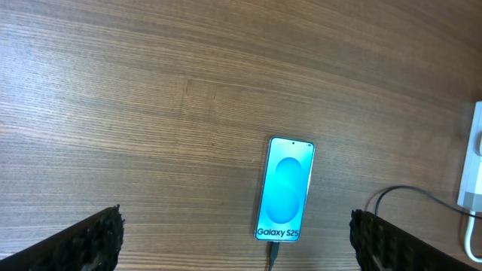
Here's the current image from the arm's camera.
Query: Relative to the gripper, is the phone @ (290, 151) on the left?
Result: No
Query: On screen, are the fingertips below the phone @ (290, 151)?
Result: Yes
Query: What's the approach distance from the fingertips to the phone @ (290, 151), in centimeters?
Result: 22.8 cm
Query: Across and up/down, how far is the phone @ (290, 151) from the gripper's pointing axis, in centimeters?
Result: Right by 6.9 cm, then down by 9.8 cm
